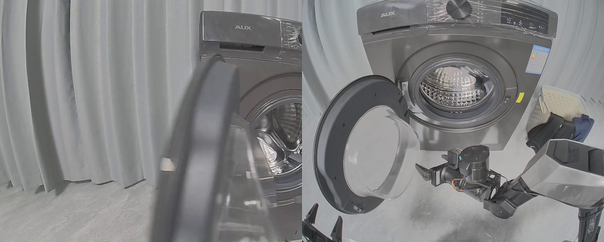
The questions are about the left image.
### Pixel <53, 172> is how far from the camera?
The depth is 1143 millimetres.

### In this image, is pixel <59, 181> over 680 millimetres away from the camera?
Yes.

### Determine whether pixel <43, 214> is located at a distance greater than 2000 millimetres from the camera.
No.

### If I'm looking through this camera, how far away is pixel <137, 185>?
The depth is 1173 millimetres.

### I'd like the distance from the camera to pixel <50, 208>.
It's 990 millimetres away.

